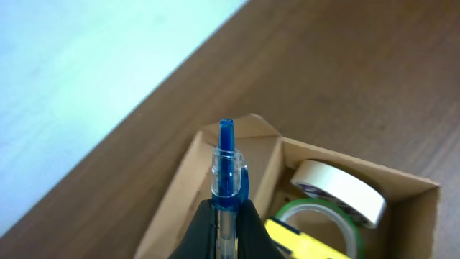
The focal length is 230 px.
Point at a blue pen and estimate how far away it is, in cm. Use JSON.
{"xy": [231, 177], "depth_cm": 8.6}
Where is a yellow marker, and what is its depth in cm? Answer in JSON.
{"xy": [304, 247], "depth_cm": 21.9}
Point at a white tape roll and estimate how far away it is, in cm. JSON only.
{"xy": [326, 183], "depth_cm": 22.3}
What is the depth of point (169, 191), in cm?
32.7
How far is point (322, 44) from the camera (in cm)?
40.1
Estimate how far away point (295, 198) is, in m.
0.307
